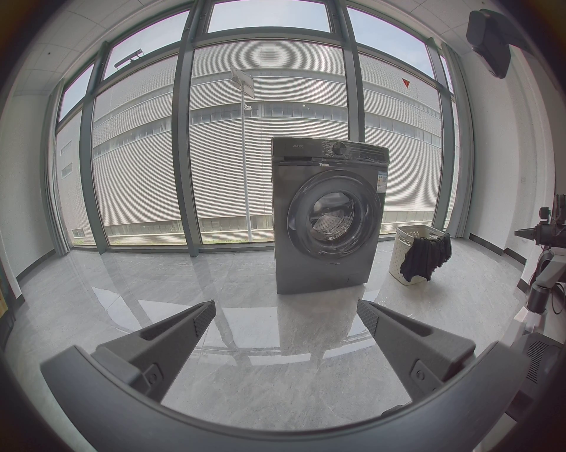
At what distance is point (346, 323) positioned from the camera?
64.5 centimetres

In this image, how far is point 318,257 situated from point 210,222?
3.469 feet

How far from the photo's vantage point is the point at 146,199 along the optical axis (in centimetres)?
120.3

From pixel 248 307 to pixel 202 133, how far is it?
1364 millimetres

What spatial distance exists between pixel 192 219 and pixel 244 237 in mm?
505

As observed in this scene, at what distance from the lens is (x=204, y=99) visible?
0.974m

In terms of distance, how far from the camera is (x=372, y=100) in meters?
1.055

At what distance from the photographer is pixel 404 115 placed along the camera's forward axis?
3.623ft

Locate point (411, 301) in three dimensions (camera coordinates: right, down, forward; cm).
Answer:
(76.8, 45.5, 68.9)

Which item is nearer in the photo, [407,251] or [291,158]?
[291,158]

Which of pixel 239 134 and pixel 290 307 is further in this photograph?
pixel 239 134

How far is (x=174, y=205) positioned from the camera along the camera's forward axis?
1255mm

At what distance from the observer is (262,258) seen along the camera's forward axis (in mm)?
1271

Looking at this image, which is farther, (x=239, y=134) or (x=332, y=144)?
(x=239, y=134)

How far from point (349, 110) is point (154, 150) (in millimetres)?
1809

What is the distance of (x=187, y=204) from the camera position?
3.770ft

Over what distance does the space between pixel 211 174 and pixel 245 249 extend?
74.3 cm

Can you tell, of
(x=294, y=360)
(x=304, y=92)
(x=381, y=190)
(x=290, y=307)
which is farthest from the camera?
(x=304, y=92)

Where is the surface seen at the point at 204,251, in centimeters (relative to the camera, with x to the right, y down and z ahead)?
(-74.4, 24.6, 135.2)

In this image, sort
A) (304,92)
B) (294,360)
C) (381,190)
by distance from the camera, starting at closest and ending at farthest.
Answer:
(294,360)
(381,190)
(304,92)

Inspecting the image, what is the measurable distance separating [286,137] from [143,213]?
1614 mm

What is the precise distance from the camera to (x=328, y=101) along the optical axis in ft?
3.482

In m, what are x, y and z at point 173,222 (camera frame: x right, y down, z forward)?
(-1.067, -0.033, 1.305)
